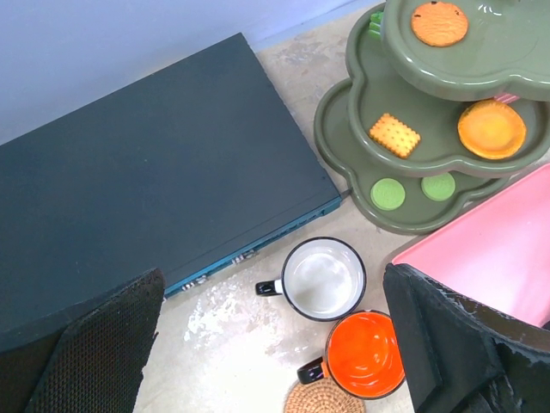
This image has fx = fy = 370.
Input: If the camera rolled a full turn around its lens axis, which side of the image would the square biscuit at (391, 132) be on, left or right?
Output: right
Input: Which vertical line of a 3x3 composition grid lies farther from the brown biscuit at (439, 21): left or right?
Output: left
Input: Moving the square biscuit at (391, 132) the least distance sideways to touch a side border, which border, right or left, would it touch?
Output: right
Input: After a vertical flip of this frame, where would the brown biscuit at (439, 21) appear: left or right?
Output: right
